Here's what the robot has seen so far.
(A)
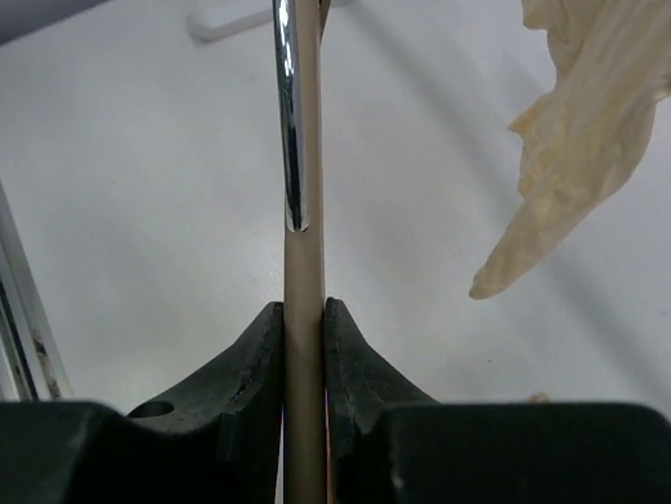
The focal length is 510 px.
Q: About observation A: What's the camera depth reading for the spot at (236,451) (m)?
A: Around 0.063 metres
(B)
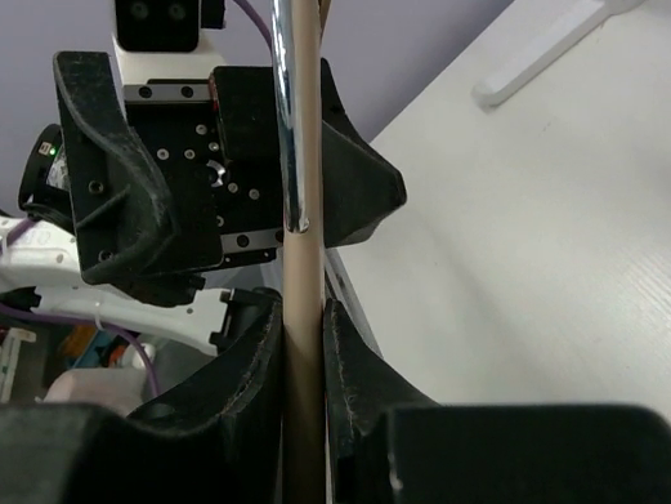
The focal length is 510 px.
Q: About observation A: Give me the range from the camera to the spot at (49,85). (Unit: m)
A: Around 0.578 metres
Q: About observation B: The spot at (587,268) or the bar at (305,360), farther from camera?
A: The spot at (587,268)
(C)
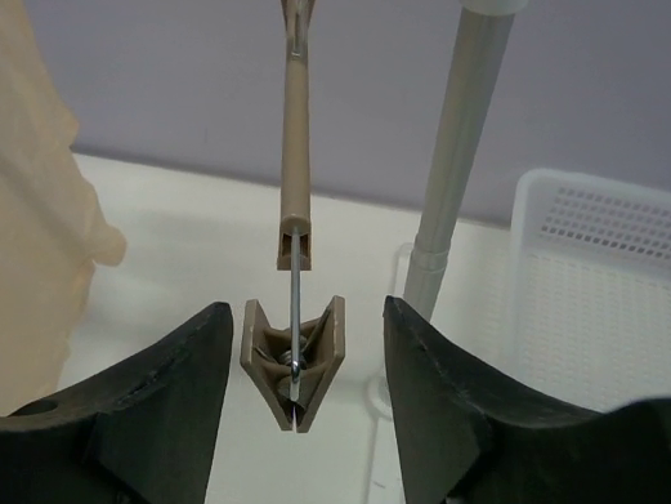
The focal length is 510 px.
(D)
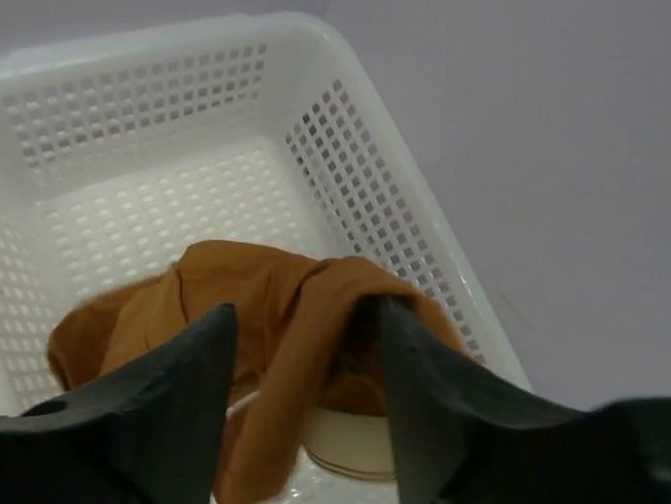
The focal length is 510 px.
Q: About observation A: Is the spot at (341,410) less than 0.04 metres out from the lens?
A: No
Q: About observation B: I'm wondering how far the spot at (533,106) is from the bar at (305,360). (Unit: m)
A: Around 0.530 metres
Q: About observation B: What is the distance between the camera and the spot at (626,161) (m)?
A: Around 0.468 metres
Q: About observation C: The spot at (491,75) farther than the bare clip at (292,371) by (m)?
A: Around 0.070 metres
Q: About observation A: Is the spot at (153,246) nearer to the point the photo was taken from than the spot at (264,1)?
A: Yes
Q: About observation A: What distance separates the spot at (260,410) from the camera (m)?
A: Around 0.085 metres
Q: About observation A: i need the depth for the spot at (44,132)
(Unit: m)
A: Around 0.554 metres
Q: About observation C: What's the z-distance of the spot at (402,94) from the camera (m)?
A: Around 0.538 metres
